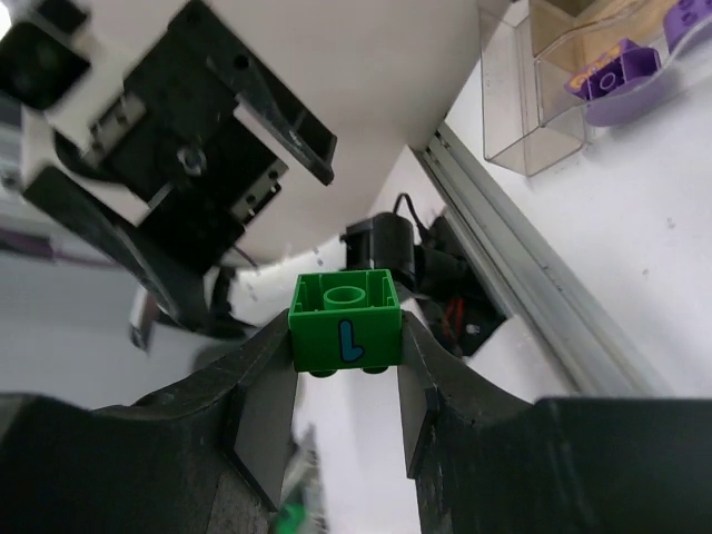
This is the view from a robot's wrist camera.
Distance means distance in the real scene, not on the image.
The Euclidean distance from the spot at pixel (177, 295) to the spot at pixel (350, 294) measures 96 millimetres.
A straight line from the spot at pixel (28, 333) to the spot at pixel (233, 473) would be 3124 millimetres long.
Of the spot at pixel (66, 284) and the spot at pixel (236, 49), the lower depth value goes to the spot at pixel (236, 49).
The actual distance between the spot at pixel (66, 284) and the spot at pixel (236, 49) is close to 3048 millimetres.
Taking the spot at pixel (233, 473) as the reference, the spot at pixel (177, 295) is farther away by 123 millimetres.
By my estimate, the spot at pixel (28, 333) is 2500 millimetres from the camera.
